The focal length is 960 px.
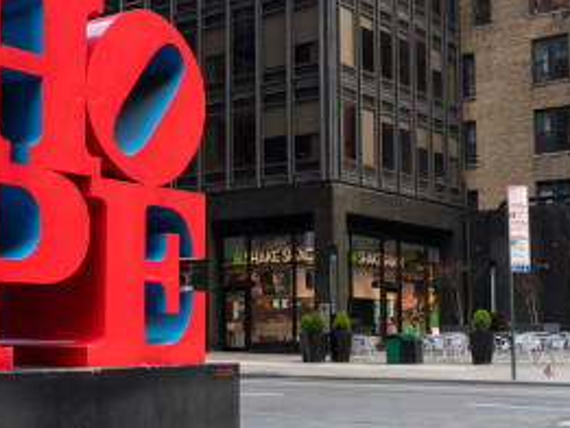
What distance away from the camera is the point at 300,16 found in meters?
37.9

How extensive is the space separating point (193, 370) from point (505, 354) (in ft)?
85.4

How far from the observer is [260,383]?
23.3m

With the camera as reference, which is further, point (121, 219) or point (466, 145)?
point (466, 145)

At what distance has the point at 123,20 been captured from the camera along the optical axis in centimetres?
870

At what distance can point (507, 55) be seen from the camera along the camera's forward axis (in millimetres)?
46662

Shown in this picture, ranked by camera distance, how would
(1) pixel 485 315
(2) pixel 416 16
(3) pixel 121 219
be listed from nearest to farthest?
(3) pixel 121 219
(1) pixel 485 315
(2) pixel 416 16

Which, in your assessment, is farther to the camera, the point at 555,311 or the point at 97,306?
the point at 555,311

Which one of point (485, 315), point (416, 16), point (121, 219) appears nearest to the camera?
point (121, 219)

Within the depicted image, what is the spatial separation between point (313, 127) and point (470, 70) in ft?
44.0

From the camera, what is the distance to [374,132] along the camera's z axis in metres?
39.7

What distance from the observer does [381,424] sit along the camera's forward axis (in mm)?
13261

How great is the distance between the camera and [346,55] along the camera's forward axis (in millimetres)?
38170

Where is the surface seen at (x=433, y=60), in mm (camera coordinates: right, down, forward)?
(6848, -7118, 44988)

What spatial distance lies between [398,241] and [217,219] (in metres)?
8.44

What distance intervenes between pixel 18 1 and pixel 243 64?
3149cm

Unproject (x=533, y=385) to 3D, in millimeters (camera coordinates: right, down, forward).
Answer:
(5500, 3802, 21496)

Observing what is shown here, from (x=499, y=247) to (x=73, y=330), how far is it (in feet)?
126

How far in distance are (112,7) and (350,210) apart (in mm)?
14351

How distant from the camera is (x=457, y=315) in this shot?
45.6 m

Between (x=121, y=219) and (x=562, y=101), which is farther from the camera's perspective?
(x=562, y=101)

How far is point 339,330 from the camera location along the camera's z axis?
3155 centimetres

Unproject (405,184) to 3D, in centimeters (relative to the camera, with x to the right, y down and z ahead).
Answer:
(518, -127, 4188)
